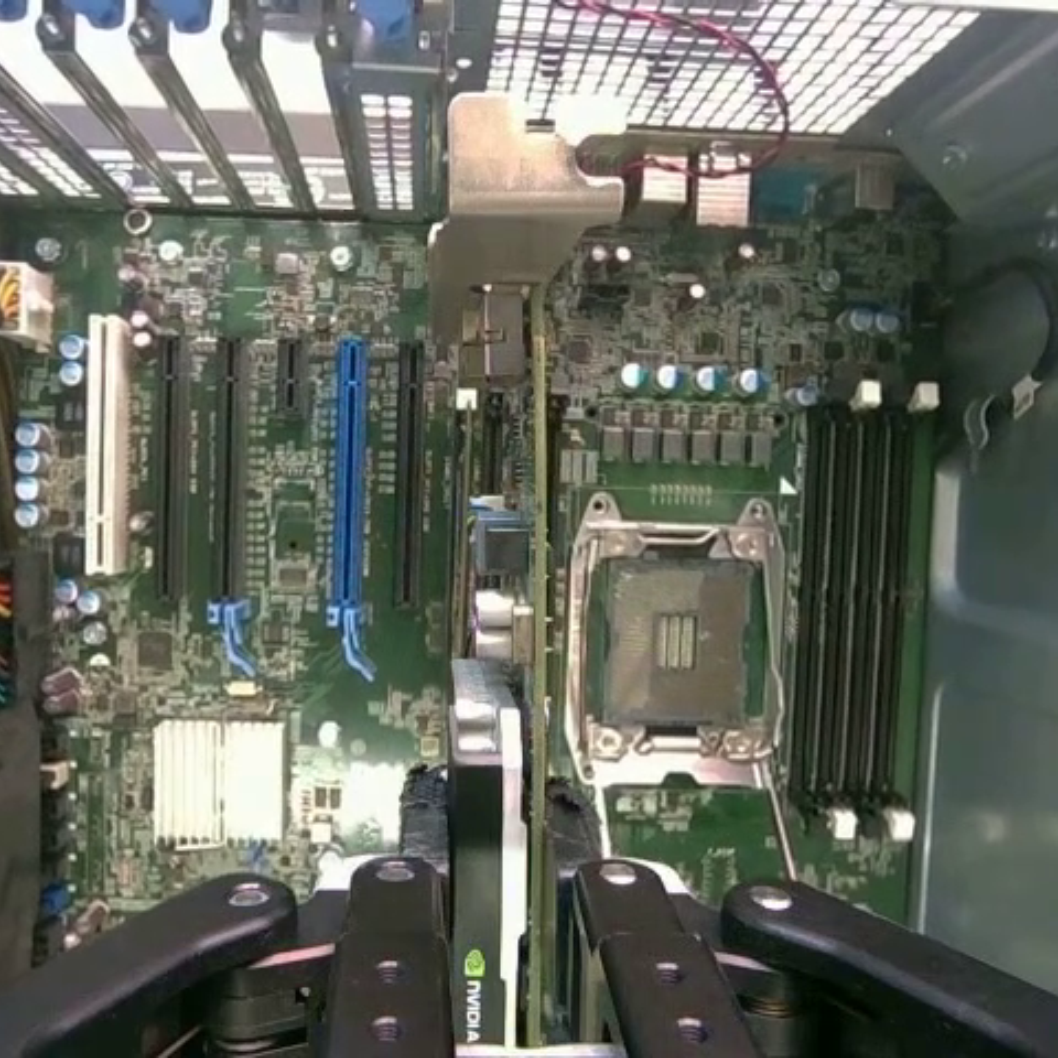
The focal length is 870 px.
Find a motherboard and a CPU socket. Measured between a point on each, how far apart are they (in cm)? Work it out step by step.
Motherboard: pixel (281, 497), depth: about 30.1 cm
CPU socket: pixel (673, 688), depth: about 30.6 cm
Difference in the image plane: about 15.3 cm
Depth difference = 30.6 - 30.1 = 0.5 cm
Total distance = sqrt(difference in the image plane^2 + depth difference^2) = sqrt(15.3^2 + 0.5^2) = 15.3 cm
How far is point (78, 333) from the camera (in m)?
0.296
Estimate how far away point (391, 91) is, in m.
0.201
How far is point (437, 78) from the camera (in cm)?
19.5
